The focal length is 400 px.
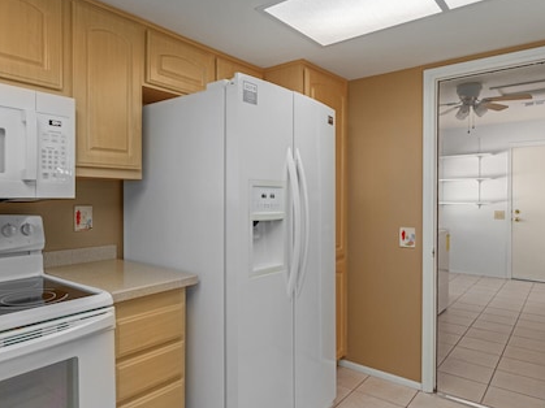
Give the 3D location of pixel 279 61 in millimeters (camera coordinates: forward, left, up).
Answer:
(2708, -33, 964)

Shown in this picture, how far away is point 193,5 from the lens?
185 cm

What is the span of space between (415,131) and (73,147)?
2.28 m

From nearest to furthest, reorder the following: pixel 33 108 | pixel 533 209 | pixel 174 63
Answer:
pixel 33 108 < pixel 174 63 < pixel 533 209

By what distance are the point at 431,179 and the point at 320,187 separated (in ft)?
3.21

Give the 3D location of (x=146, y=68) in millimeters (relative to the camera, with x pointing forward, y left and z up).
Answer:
(1977, 655, 704)

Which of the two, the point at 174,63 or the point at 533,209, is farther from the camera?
the point at 533,209

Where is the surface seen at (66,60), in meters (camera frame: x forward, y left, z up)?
(1.62, 0.90, 0.63)

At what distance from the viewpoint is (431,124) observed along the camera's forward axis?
2.87 meters

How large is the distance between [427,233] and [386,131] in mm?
773

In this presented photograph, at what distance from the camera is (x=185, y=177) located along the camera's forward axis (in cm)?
189

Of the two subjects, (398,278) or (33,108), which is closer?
(33,108)

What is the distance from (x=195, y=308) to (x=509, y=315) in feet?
14.0

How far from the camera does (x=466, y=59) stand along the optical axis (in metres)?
2.75

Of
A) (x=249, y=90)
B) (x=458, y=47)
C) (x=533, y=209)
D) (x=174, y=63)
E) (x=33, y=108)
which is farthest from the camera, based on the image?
(x=533, y=209)

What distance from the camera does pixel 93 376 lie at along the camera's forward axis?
136 centimetres

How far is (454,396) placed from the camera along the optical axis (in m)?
2.87

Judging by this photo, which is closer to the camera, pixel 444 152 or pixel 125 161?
pixel 125 161

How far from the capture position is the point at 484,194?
268 inches

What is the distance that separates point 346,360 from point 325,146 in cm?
180

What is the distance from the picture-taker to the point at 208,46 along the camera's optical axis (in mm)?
2342

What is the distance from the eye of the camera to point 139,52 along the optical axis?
1939mm

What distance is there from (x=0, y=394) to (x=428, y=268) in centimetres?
257
